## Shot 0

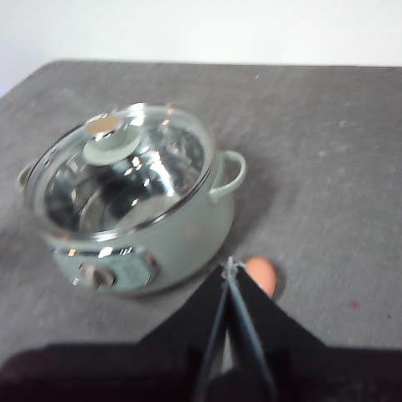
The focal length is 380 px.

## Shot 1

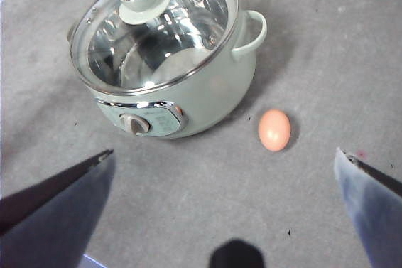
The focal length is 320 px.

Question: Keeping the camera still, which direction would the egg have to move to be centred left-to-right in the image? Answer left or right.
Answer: Left

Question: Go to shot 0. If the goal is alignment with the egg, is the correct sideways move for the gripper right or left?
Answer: Right

